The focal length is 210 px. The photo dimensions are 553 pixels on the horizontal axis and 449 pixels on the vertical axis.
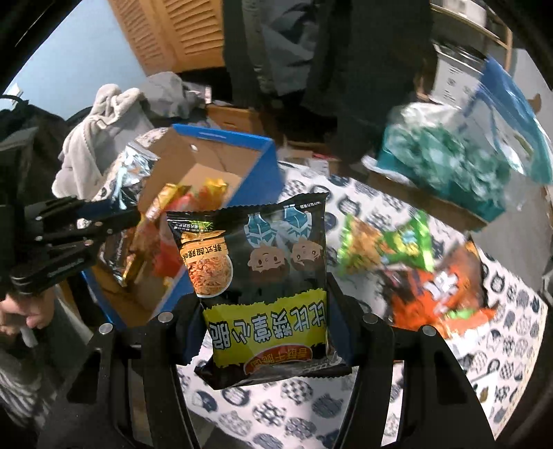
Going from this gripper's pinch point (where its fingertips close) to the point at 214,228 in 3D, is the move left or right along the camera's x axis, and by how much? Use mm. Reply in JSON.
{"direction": "left", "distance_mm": 24}

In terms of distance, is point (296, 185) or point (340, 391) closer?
point (340, 391)

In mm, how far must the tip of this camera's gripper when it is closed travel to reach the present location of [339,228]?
189

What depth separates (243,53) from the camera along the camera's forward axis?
438mm

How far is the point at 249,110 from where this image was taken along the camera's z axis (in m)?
0.742

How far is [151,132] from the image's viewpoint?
53.9cm

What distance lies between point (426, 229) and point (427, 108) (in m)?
0.337

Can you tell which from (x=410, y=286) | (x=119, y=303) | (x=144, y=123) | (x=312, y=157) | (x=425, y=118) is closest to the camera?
(x=410, y=286)

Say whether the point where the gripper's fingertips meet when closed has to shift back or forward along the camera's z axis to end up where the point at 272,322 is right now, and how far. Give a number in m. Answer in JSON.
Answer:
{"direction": "back", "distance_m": 0.045}

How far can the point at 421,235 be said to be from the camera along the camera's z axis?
21.7 centimetres

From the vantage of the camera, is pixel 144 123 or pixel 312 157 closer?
pixel 144 123

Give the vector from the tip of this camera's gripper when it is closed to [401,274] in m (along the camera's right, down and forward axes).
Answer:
(0.154, 0.022, 0.078)

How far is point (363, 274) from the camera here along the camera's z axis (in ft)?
0.856

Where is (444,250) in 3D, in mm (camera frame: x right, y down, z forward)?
(266, 41, 236)

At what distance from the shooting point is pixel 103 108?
46.7 cm

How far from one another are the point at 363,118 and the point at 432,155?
0.143 meters

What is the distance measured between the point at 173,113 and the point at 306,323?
89.2 centimetres

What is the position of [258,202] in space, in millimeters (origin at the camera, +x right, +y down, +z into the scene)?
(-12, -29, 287)

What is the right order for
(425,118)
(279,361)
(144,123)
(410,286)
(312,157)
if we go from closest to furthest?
(279,361) < (410,286) < (425,118) < (144,123) < (312,157)

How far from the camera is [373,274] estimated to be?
0.259 meters

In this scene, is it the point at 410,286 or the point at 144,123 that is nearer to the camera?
the point at 410,286

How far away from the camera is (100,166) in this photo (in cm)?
46.5

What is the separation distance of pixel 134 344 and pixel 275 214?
0.084 m

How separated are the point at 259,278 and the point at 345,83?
1.282 feet

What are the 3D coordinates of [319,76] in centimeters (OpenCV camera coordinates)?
(12.9, -36.4, 42.4)

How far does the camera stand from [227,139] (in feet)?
0.973

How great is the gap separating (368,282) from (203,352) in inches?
9.50
